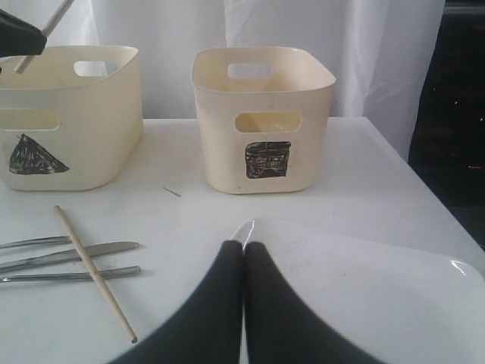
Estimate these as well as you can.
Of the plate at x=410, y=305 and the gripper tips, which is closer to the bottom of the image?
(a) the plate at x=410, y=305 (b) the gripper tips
(a)
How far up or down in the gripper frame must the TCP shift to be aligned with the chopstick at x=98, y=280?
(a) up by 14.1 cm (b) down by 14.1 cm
(b)
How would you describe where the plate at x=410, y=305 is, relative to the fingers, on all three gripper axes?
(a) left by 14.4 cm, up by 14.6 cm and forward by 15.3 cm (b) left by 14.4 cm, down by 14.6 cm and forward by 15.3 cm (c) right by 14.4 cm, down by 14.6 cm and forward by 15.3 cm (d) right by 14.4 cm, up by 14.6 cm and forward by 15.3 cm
(c)
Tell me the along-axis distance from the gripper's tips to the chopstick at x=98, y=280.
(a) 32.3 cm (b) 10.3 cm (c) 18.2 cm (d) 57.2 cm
(c)
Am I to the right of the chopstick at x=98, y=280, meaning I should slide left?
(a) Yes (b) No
(a)
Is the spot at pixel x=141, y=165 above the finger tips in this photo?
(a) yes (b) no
(a)
